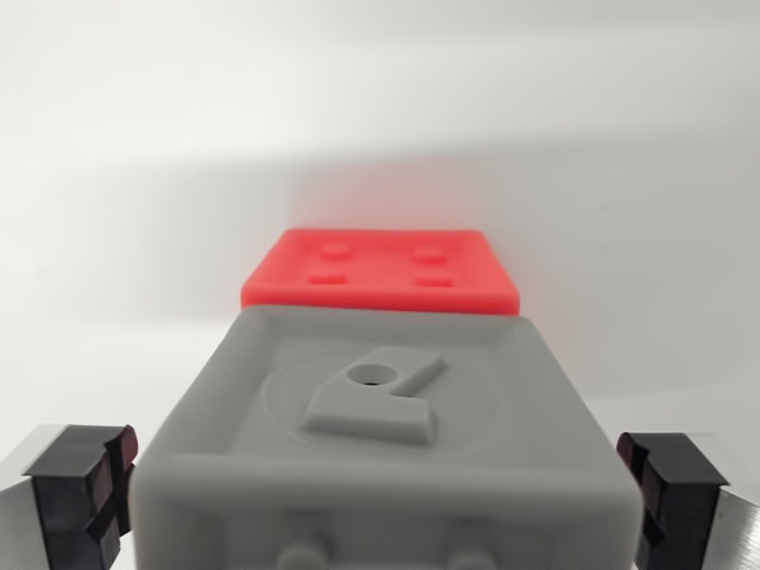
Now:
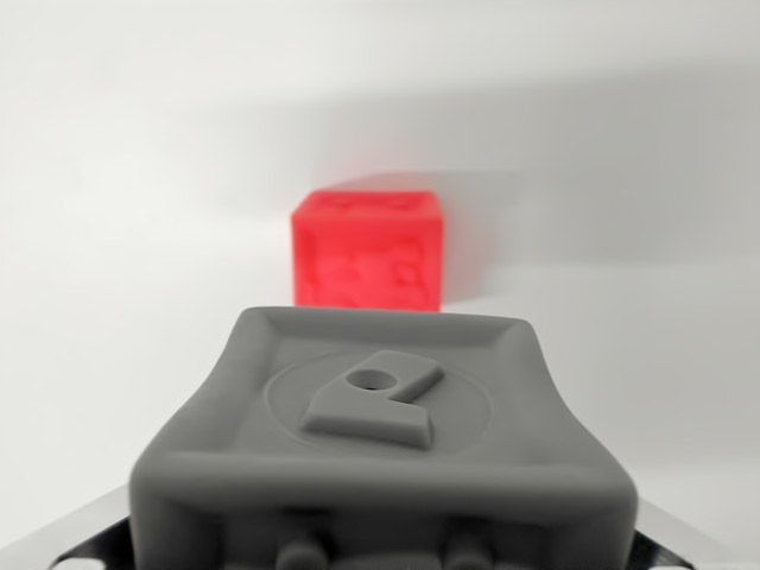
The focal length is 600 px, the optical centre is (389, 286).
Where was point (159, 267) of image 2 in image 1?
[53, 342]
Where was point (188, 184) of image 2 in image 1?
[93, 215]
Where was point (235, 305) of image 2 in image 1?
[172, 399]
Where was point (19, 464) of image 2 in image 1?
out of view
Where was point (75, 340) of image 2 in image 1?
out of view
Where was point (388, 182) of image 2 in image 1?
[411, 215]
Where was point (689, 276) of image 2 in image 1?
out of view
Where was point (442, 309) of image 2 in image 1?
hidden
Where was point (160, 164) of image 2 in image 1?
[48, 184]
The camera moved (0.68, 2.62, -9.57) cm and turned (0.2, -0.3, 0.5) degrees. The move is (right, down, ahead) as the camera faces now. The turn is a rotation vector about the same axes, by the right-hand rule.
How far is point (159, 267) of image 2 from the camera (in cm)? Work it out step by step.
Match in image 1: (53, 342)
Lens distortion: small
Corrected for the turn = (53, 342) rotated by (-0.2, 0.3, -0.5) degrees = (58, 347)
Shift in x = 58 - 159 = -101 px
Pixels from centre = 58 - 389 = -331 px
Depth = (focal length * move right - pixels from centre * move ahead) / shift = (600 * 0.68 - (-331) * (-9.57)) / (-101) = (408 - 3167.67) / (-101) = -2759.67 / (-101) = 27.3 cm
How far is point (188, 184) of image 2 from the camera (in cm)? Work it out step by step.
Match in image 1: (93, 215)
Lens distortion: small
Corrected for the turn = (93, 215) rotated by (-0.2, 0.3, -0.5) degrees = (96, 220)
Shift in x = 96 - 188 = -92 px
Pixels from centre = 96 - 389 = -293 px
Depth = (focal length * move right - pixels from centre * move ahead) / shift = (600 * 0.68 - (-293) * (-9.57)) / (-92) = (408 - 2804.01) / (-92) = -2396.01 / (-92) = 26.0 cm
